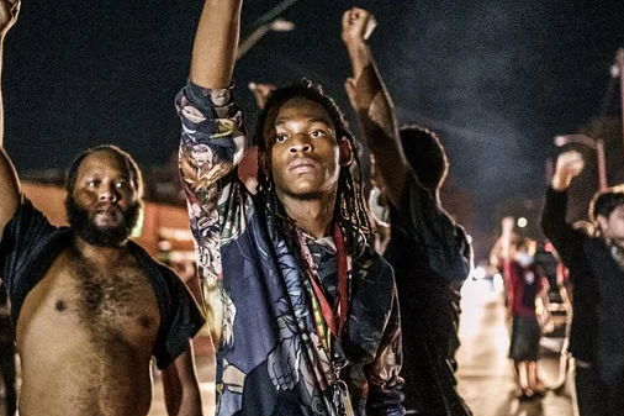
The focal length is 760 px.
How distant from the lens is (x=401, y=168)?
331 centimetres

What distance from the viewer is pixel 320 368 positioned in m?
2.12

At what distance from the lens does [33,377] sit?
3055 mm

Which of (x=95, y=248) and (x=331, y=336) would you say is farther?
(x=95, y=248)

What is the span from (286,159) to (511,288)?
9802mm

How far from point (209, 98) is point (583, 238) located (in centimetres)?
374

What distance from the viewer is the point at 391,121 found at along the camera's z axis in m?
3.31

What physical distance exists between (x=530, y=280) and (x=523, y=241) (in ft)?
4.14

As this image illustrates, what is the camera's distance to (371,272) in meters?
2.43

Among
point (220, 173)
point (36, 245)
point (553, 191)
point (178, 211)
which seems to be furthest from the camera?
point (178, 211)

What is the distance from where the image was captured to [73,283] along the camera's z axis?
3.18 metres

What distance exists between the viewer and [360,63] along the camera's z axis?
349cm

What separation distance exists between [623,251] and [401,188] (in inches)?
91.3

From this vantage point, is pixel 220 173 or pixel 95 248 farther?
pixel 95 248

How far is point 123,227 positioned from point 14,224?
1.51ft

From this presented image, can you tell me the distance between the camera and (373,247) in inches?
100

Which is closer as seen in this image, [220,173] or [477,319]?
[220,173]

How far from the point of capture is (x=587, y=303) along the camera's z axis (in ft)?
16.2

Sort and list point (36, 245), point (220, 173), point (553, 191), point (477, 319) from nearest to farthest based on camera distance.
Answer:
point (220, 173)
point (36, 245)
point (553, 191)
point (477, 319)

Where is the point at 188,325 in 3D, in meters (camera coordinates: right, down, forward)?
(-0.55, 0.52, 3.40)

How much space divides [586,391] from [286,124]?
11.0ft

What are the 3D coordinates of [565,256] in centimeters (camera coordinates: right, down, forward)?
(166, 31, 506)

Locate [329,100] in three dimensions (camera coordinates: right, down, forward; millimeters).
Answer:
(60, -359, 2534)
